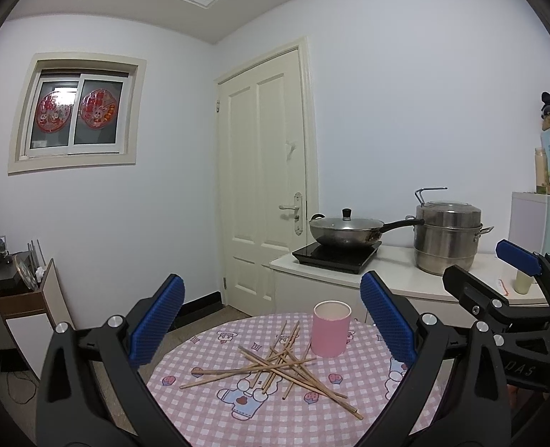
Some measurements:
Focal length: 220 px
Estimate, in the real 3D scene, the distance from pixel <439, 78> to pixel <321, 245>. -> 1.03 metres.
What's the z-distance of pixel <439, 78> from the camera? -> 0.67 metres.
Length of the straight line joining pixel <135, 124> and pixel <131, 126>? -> 0.04 metres.
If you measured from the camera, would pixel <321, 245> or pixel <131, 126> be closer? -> Pixel <321, 245>.
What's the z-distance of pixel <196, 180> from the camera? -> 1.70 metres.
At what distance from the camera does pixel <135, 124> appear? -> 1.25 metres.
